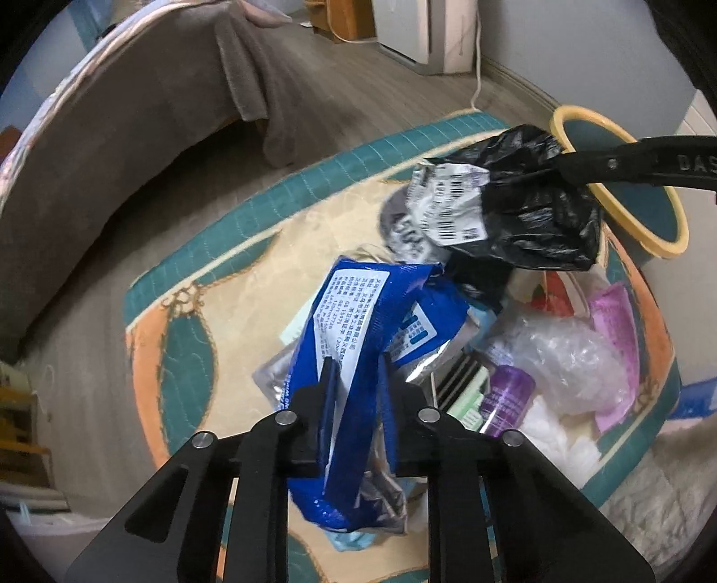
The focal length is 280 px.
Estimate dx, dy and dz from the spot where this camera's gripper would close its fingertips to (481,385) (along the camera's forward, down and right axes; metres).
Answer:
(0.015, 0.018, 0.073)

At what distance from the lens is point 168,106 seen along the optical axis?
1.206ft

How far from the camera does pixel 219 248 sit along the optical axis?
23.2 cm

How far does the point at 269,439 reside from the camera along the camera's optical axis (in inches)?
2.52

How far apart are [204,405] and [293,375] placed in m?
0.128

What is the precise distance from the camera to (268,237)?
23.2 centimetres

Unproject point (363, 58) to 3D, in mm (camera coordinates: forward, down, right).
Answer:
(834, -988, 16)

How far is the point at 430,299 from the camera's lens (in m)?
0.122

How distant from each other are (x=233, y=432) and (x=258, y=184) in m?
0.567

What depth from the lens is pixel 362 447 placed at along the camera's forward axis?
10.5 centimetres

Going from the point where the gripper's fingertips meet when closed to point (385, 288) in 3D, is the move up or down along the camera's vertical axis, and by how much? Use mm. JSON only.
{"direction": "up", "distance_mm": 38}

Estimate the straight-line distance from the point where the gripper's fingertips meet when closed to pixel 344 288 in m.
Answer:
0.039

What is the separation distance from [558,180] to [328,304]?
0.149 metres

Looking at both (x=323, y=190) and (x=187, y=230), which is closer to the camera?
(x=323, y=190)

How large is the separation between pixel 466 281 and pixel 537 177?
0.077 meters

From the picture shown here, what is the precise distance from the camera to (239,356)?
0.666ft

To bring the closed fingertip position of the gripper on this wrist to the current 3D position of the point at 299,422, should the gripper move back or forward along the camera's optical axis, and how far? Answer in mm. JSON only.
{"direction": "back", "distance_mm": 57}

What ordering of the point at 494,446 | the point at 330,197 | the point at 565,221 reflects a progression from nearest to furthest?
1. the point at 494,446
2. the point at 565,221
3. the point at 330,197

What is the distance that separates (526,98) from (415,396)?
40.95 inches

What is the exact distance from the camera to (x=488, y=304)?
14.7 cm

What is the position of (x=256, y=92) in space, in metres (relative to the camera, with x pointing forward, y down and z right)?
(0.421, -0.415, -0.209)

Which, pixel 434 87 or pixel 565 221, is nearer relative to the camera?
pixel 565 221

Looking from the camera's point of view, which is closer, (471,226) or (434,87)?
(471,226)

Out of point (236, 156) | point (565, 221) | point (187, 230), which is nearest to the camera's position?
point (565, 221)

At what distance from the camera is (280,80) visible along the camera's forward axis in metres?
0.508

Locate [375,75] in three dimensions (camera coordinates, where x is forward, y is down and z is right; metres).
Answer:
(0.750, -0.785, 0.058)

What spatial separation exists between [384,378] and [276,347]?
12.9 centimetres
